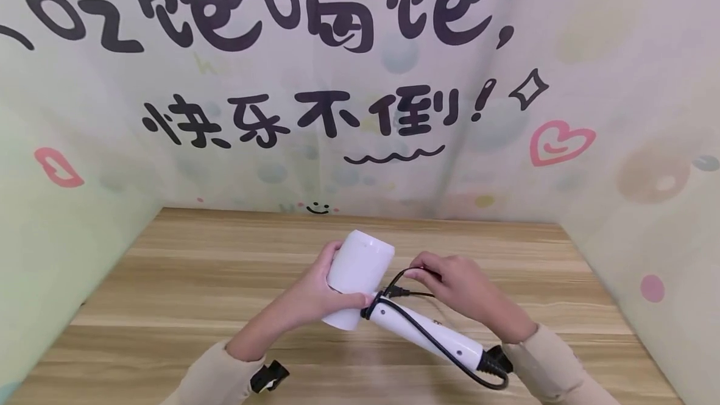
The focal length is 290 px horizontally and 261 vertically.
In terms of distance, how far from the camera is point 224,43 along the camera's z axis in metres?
0.413

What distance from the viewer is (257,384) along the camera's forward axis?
30.3 cm

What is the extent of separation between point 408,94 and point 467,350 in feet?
1.329

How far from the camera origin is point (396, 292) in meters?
0.567

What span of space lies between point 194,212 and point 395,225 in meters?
0.483

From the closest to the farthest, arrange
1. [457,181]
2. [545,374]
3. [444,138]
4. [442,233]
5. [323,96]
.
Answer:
[545,374], [323,96], [444,138], [457,181], [442,233]

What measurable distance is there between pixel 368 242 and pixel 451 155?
342mm

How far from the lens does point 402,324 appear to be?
0.319 m

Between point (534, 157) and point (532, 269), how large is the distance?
0.271m

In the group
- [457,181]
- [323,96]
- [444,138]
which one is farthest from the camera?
[457,181]

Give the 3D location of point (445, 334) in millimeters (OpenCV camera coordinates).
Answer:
(91, 156, 309)

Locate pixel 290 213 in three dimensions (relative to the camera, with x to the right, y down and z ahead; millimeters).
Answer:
(-171, 30, 727)

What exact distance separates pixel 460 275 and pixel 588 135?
47.4cm

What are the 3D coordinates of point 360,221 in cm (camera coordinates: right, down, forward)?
(0.1, 5.1, 72.7)

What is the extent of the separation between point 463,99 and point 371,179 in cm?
25.1

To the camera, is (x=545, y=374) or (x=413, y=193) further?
(x=413, y=193)

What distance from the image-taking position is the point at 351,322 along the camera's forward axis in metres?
0.333

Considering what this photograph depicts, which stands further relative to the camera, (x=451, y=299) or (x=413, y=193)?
(x=413, y=193)

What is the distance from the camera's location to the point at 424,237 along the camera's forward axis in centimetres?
68.8

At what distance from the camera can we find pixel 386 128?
52.3cm

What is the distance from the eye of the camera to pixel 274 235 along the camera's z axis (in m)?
0.673

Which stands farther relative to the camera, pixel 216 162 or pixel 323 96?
pixel 216 162

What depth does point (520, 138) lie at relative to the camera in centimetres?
57.6
